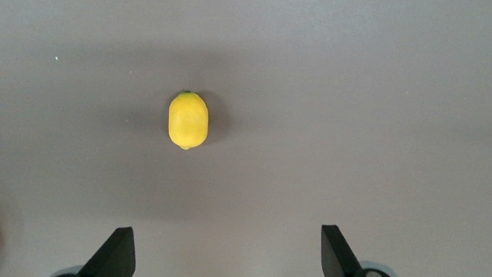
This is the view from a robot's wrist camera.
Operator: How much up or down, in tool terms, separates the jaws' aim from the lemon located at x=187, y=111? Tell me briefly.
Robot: About 3.2 cm up.
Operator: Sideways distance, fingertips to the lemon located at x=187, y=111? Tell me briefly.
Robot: 7.7 cm left, roughly.
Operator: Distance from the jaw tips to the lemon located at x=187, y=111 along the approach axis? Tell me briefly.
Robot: 30.9 cm in the pointing direction.
